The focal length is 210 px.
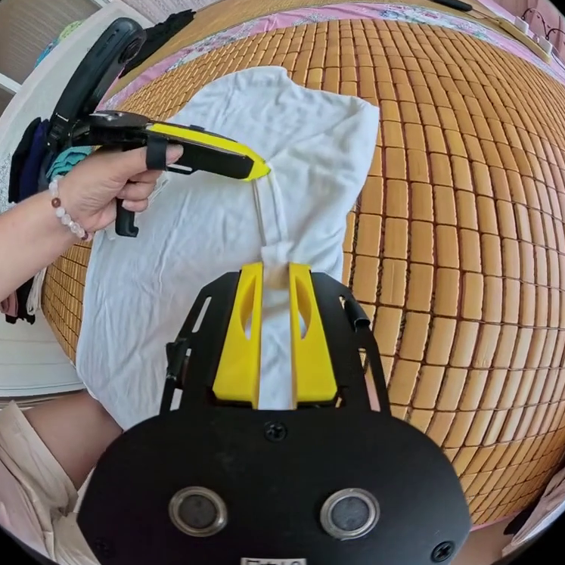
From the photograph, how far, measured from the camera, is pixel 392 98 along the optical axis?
0.554 ft

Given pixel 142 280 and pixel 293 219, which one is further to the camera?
pixel 142 280

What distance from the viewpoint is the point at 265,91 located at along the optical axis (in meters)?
0.22

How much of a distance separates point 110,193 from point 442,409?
332 millimetres

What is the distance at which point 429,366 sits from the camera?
14.2 cm

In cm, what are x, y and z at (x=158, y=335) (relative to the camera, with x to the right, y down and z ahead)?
(-14.9, 6.7, 22.8)

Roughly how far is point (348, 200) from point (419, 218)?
6.6 cm

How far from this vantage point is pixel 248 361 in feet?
0.23

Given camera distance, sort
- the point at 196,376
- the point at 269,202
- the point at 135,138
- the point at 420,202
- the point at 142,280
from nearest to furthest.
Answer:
the point at 196,376, the point at 135,138, the point at 420,202, the point at 269,202, the point at 142,280

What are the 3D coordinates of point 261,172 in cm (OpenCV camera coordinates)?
(-2.1, -10.9, 19.1)

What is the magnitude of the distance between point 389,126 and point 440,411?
0.905ft

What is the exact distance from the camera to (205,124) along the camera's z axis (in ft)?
0.83

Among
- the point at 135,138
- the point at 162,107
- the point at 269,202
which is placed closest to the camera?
the point at 135,138

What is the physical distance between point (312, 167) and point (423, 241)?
12.4 centimetres

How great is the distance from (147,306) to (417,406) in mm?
309

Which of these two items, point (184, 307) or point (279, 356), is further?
point (184, 307)

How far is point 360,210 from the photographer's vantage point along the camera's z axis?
17.5 cm

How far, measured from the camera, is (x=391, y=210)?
0.17 m

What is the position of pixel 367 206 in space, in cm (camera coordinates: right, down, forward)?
(7.7, -6.6, 17.2)

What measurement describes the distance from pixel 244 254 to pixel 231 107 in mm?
235

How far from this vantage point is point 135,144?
0.12 meters

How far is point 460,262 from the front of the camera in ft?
0.46

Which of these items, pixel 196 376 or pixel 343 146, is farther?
pixel 343 146
